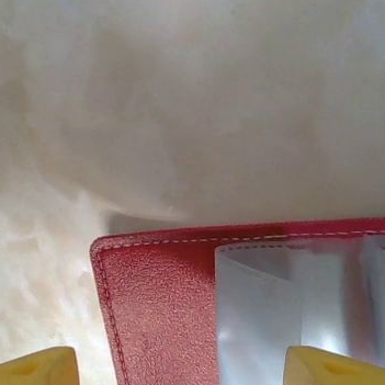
Is my end effector aligned on the open red wallet at x=156, y=353 inside 4 centimeters? True or false? -> True
How far forward must the end effector still travel before its fingertips come level with the open red wallet at x=156, y=353? (Unit: centimetres) Tell me briefly. -> Still 3 centimeters.
